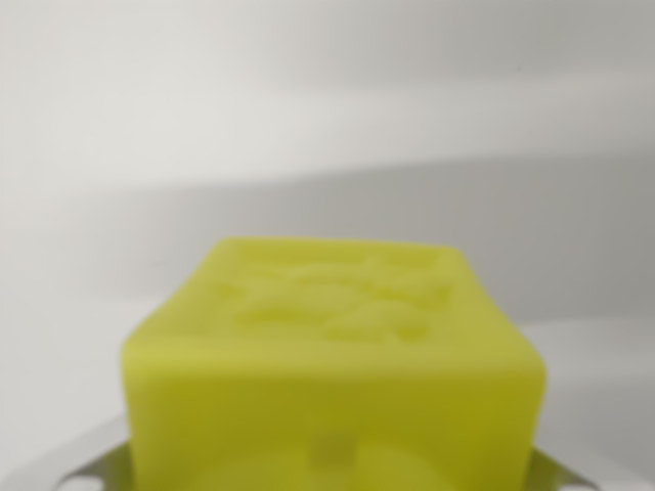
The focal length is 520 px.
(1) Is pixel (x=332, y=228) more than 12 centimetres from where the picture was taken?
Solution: yes
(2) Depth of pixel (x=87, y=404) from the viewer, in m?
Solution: Maybe 0.199 metres.
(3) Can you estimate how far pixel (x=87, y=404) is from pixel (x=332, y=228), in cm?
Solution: approx 11.7 centimetres
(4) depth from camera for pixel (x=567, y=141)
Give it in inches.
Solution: I'd say 6.6 inches.
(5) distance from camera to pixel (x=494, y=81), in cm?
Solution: Pixel (x=494, y=81) sits about 16.3 centimetres away.
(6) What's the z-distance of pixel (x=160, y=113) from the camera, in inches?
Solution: Roughly 6.6 inches from the viewpoint.
